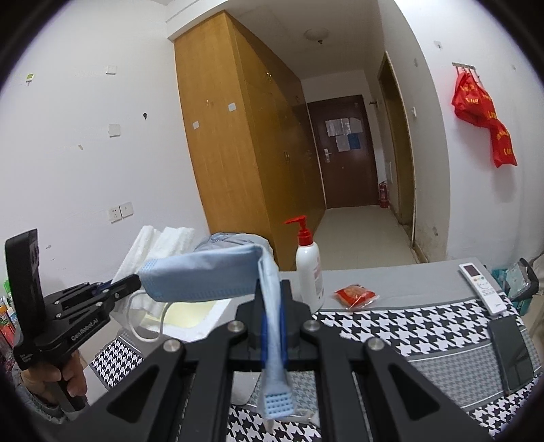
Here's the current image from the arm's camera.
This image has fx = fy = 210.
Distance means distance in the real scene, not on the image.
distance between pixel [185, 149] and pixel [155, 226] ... 69.2 centimetres
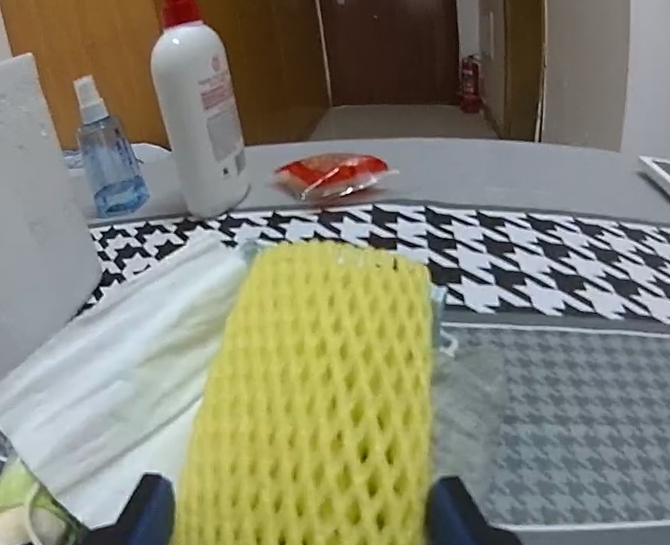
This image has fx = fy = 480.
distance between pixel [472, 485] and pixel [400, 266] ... 7.6 centimetres
